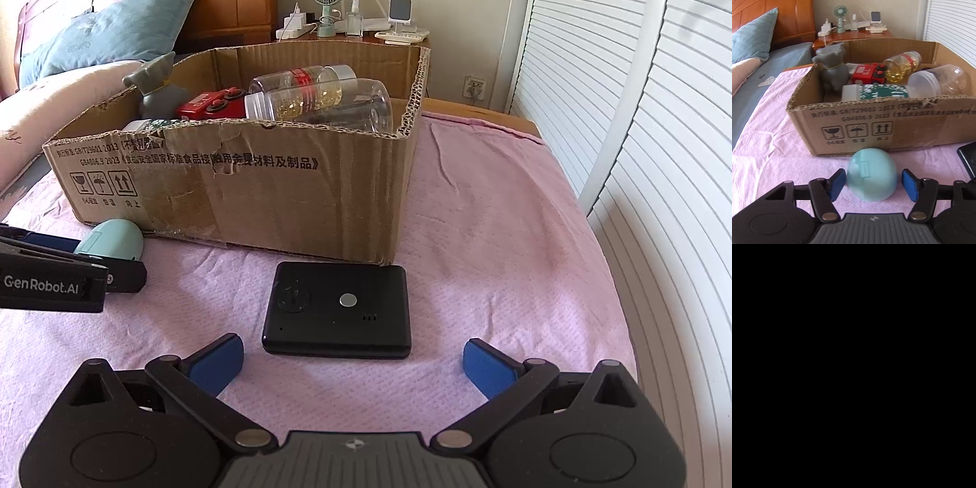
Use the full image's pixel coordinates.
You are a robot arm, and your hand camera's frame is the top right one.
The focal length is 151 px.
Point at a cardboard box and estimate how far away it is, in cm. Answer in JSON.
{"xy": [916, 126], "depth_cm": 14.6}
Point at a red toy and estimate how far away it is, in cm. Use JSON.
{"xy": [870, 74], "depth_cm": 20.9}
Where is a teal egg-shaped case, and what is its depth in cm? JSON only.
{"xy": [872, 174], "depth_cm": 13.1}
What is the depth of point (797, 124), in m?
0.129
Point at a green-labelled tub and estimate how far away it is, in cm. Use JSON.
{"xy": [876, 92], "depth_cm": 16.4}
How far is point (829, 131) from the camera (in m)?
0.141
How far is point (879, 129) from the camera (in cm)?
14.6
